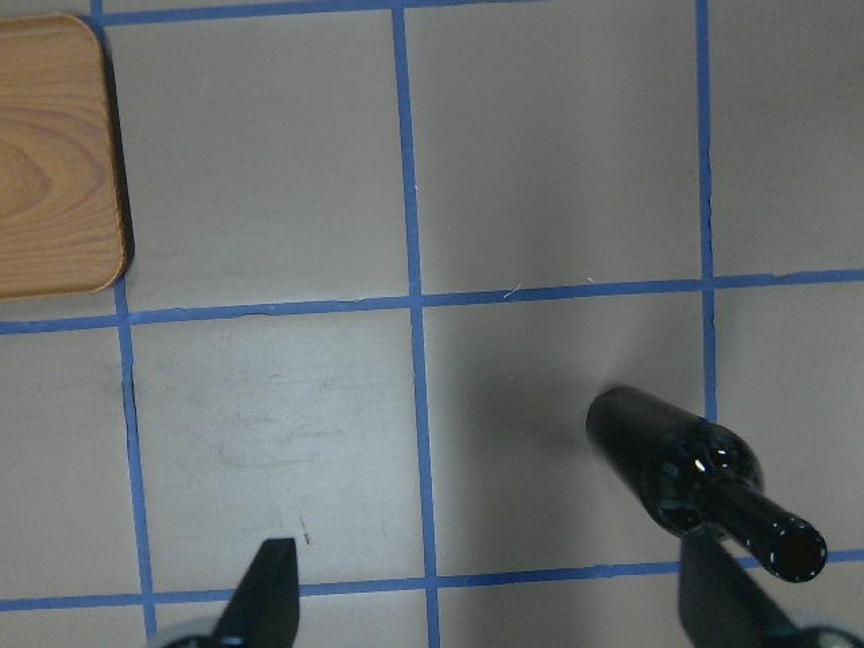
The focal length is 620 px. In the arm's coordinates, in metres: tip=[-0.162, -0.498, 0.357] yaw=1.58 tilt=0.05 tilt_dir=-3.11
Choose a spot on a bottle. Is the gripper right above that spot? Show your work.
Bottle: pixel (694, 473)
Spot straight below the gripper: (451, 371)
Error right in the image ~ 0.132 m
Error up in the image ~ -0.035 m
Image right, in the arm's axes = (cos(yaw), sin(yaw)) = (cos(1.58), sin(1.58)) = (-0.009, 1.000)
Image up, in the arm's axes = (-sin(yaw), cos(yaw)) = (-1.000, -0.009)
Move = error right * image right + error up * image up = 0.132 * (-0.009, 1.000) + (-0.035) * (-1.000, -0.009) = (0.034, 0.132) m
New position = tip + move = (-0.162, -0.498) + (0.034, 0.132) = (-0.128, -0.366) m
Length of the move = sqrt(0.034**2 + 0.132**2) = 0.136 m
Lined up (within 0.02 m)? 0.136 >= 0.02, so no
